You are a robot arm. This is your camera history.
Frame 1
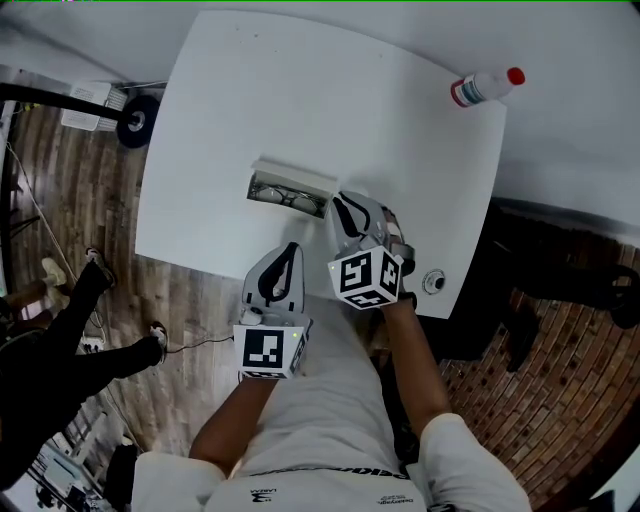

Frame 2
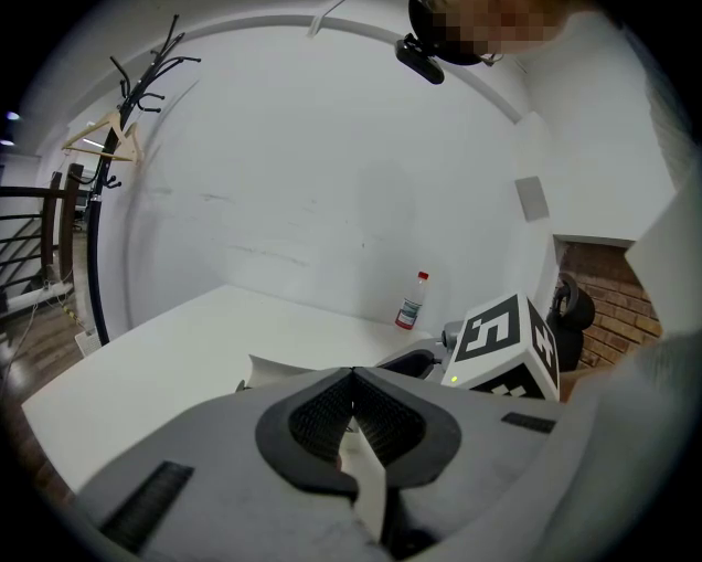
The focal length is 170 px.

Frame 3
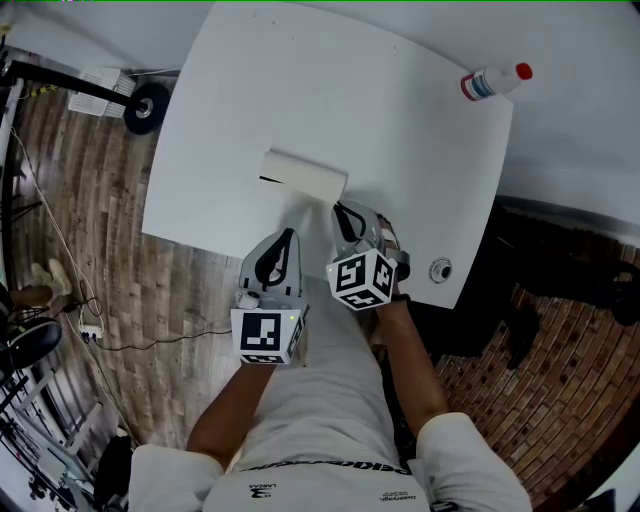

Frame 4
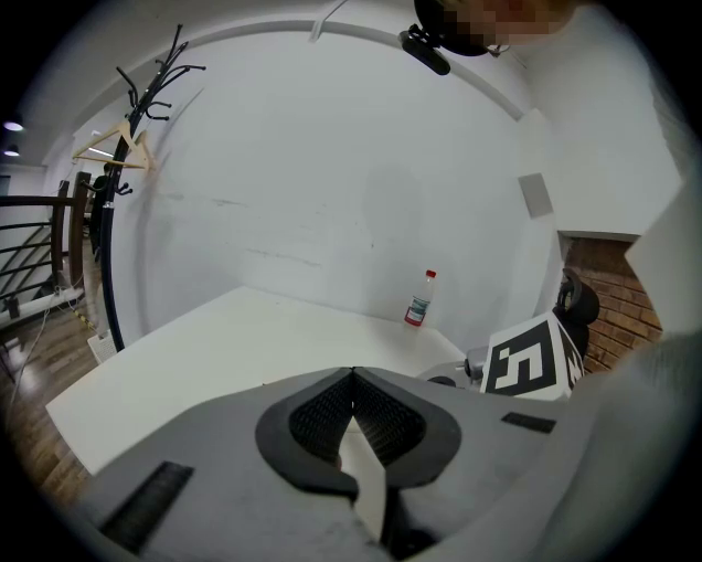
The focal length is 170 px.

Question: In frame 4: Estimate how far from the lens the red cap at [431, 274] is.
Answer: Approx. 0.541 m.

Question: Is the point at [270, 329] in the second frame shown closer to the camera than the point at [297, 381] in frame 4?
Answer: No.

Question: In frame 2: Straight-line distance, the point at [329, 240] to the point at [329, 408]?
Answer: Approx. 0.532 m.

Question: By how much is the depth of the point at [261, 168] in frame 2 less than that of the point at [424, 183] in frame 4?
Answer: 0.092 m.

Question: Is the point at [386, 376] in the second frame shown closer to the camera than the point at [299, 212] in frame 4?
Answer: Yes.

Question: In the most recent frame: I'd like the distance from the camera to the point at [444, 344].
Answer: Approx. 0.535 m.

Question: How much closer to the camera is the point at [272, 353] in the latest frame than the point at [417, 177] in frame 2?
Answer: 0.258 m.

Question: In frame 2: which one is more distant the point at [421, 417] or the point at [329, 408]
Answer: The point at [329, 408].

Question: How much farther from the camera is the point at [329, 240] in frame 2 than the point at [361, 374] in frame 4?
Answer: 0.466 m.

